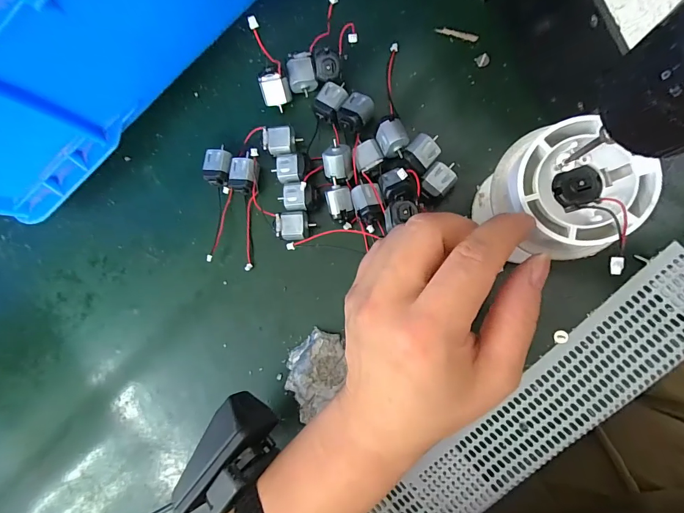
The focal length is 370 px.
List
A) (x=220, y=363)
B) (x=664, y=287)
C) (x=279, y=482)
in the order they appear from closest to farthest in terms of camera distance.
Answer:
1. (x=279, y=482)
2. (x=664, y=287)
3. (x=220, y=363)

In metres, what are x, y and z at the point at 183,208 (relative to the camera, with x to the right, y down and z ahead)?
(-0.121, -0.036, 0.282)

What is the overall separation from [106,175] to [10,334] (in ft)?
0.544

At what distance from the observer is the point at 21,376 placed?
0.315 metres

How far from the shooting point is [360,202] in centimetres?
23.4

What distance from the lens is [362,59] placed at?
258 mm

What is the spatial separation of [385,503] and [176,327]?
199 mm

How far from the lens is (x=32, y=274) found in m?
0.308

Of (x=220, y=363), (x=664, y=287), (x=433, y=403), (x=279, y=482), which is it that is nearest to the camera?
(x=433, y=403)

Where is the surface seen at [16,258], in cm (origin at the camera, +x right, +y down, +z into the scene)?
(-27.3, 0.3, 30.9)

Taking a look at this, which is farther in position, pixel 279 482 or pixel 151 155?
pixel 151 155

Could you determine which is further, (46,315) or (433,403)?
(46,315)

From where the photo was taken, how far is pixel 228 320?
0.275 meters

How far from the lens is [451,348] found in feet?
0.427

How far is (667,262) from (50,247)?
1.452 ft

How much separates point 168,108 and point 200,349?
0.603ft

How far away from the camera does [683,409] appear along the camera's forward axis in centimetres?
30.2

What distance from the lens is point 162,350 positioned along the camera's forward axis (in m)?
0.286

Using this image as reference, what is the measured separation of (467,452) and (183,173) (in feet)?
0.927

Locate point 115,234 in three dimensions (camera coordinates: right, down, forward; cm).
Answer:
(-18.0, -1.7, 29.2)

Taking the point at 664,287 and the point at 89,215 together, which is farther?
the point at 89,215

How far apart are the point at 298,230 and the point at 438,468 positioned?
0.605ft

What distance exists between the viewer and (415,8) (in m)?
0.254
